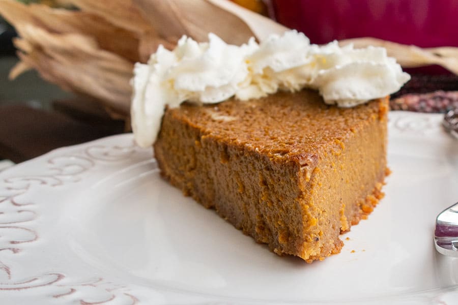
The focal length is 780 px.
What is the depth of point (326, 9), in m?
0.30
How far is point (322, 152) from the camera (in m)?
0.22
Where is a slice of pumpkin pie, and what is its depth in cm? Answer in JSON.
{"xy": [270, 134], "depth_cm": 23.2}
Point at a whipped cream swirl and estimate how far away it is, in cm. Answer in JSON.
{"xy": [257, 74], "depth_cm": 27.0}
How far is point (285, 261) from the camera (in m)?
0.22
